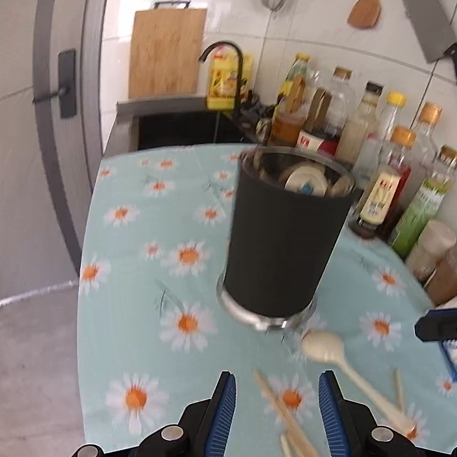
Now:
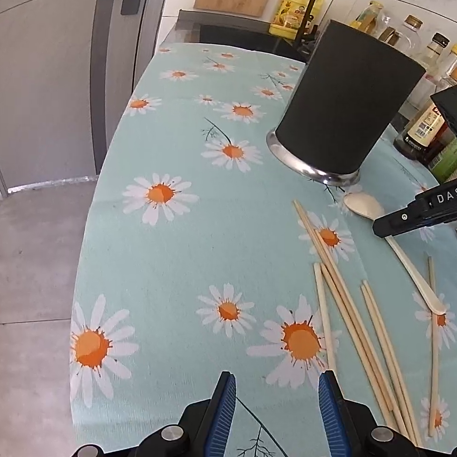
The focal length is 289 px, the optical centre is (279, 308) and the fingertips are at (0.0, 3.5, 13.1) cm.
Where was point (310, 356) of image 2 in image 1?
out of view
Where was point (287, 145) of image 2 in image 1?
[237, 300]
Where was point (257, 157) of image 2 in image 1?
[212, 323]
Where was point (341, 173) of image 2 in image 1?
[295, 312]
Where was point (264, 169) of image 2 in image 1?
[220, 339]
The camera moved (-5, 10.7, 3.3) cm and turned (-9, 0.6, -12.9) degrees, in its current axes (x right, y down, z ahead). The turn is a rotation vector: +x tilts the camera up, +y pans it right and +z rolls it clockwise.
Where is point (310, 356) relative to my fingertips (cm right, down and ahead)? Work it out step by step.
Match in image 1: out of view, so can't triangulate
Estimated depth ~ 19.0 cm
Right of the camera = (x - centre x) * depth / focal length = (310 - 279) * 19.0 / 289 = 2.0 cm
Down from the camera = (y - centre y) * depth / focal length = (356 - 308) * 19.0 / 289 = 3.2 cm
From the fingertips = (right, down, depth) - fingertips = (2.0, 3.2, 19.0) - (0.0, 3.5, 13.1) = (2.0, -0.3, 5.9) cm
Between the fingers? no
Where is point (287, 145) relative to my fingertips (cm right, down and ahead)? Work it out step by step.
Match in image 1: (237, 300)
Lens distortion: too large to triangulate
Estimated depth ~ 27.2 cm
Right of the camera ~ 0.8 cm
Down from the camera ~ -17.2 cm
From the fingertips = (right, down, depth) - fingertips = (0.8, -17.2, 27.2) - (0.0, 3.5, 13.1) = (0.8, -20.7, 14.1) cm
Between the fingers? no
